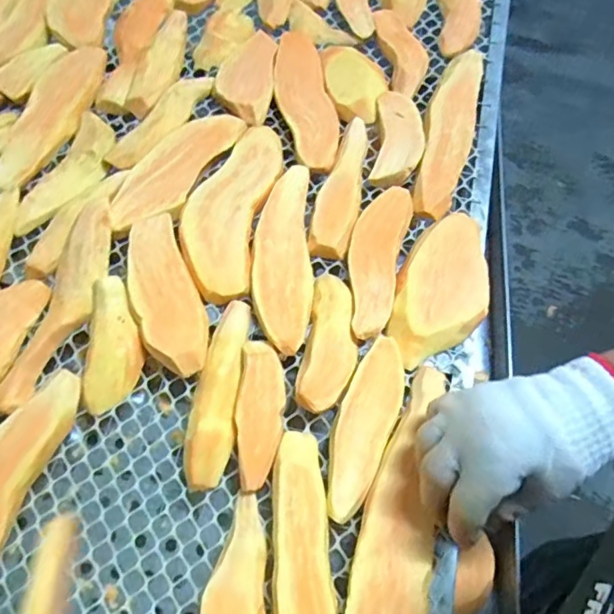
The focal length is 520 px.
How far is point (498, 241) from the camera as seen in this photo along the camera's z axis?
0.567 metres

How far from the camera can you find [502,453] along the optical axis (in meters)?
0.335

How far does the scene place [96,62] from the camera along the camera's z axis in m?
0.591

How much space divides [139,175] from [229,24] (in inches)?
8.80

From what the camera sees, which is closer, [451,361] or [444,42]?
[451,361]

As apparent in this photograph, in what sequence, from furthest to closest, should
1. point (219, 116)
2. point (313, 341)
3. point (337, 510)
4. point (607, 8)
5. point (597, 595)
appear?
point (607, 8), point (219, 116), point (313, 341), point (337, 510), point (597, 595)

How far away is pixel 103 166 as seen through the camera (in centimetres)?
55.5

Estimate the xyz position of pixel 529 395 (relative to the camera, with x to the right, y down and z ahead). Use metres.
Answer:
(0.157, 0.063, 0.367)

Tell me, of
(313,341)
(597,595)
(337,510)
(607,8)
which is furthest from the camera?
(607,8)

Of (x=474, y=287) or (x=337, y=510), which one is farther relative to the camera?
(x=474, y=287)

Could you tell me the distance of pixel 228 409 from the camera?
1.490 feet

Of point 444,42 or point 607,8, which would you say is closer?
point 444,42

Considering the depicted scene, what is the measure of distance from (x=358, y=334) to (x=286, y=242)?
11.8 centimetres

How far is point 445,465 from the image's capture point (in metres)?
0.364

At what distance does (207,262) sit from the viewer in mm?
502

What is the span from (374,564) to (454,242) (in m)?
0.295

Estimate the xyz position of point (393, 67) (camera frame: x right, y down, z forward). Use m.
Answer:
(0.101, -0.281, 0.608)

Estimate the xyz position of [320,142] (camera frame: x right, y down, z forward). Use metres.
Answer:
(0.015, -0.182, 0.575)

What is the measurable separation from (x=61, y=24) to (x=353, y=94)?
0.347 m

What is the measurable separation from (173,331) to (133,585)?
0.212 meters

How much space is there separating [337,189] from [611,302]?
1163 mm

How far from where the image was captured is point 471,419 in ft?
1.199

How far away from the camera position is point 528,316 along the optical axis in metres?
1.410
